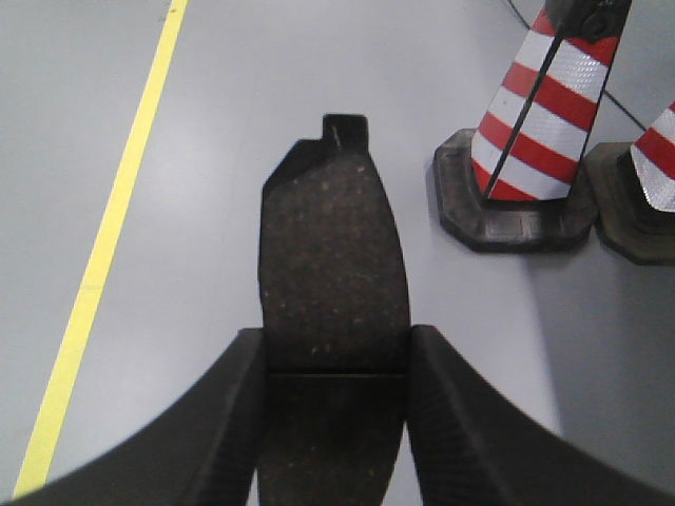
In this image, the depth of the point at (329,315) is roughly 11.8 cm.
The segment joining the point at (329,315) and the point at (303,488) has a length of 4.2 cm.
Measured from the camera, the point at (565,116) is 105.8 cm away.
